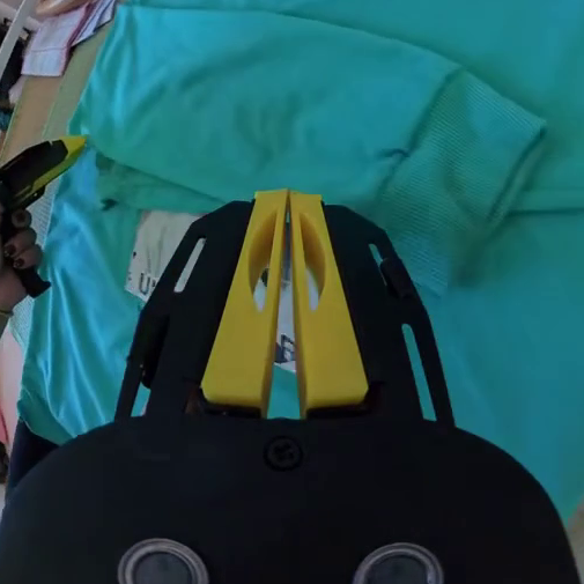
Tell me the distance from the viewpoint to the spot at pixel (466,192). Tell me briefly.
Close to 20 cm.
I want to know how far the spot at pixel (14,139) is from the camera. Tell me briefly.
I'd say 61 cm.
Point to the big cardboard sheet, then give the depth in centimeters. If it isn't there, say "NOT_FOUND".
NOT_FOUND
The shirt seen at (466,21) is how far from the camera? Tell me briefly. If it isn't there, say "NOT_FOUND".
I'd estimate 18 cm.
